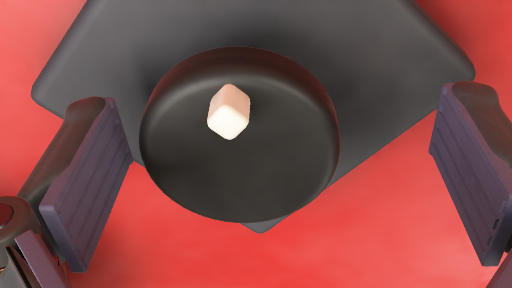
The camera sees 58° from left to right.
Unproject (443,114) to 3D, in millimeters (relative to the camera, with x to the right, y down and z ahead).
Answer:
(52, -8, 127)

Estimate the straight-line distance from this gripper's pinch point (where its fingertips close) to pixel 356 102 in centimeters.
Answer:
3.4

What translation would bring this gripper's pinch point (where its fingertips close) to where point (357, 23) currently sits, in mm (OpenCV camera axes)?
(24, -31, 0)

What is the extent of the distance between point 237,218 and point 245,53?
0.05 metres

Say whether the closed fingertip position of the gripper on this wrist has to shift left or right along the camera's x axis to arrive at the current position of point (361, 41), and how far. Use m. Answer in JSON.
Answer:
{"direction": "right", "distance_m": 0.026}

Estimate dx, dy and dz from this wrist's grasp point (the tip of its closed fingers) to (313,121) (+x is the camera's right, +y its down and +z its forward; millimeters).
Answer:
(9, 0, -20)

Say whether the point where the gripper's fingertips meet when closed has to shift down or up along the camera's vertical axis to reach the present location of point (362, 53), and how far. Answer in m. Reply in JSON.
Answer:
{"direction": "up", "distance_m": 0.023}

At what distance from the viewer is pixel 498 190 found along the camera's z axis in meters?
0.10

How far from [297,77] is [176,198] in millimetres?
52

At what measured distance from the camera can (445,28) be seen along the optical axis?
0.510ft

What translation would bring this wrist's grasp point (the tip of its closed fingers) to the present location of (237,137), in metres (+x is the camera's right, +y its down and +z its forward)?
(-0.011, 0.004, -0.016)

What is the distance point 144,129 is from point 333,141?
0.163 feet

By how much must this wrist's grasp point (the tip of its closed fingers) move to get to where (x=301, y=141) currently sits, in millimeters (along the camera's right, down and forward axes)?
(6, 5, -16)

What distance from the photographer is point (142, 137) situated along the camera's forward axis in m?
0.12

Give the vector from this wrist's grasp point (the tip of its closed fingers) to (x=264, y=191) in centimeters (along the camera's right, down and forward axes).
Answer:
(-0.3, 1.9, -0.4)

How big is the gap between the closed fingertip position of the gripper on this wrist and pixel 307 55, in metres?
0.03

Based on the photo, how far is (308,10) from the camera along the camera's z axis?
0.13 metres

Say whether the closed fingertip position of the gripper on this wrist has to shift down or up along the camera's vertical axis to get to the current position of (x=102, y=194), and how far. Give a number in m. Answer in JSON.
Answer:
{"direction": "down", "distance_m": 0.019}

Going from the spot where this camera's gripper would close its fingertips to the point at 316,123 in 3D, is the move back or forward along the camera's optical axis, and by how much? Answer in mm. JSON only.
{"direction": "back", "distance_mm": 20}

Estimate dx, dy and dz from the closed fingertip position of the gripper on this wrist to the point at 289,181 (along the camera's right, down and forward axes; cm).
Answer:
(0.4, 1.6, -0.7)
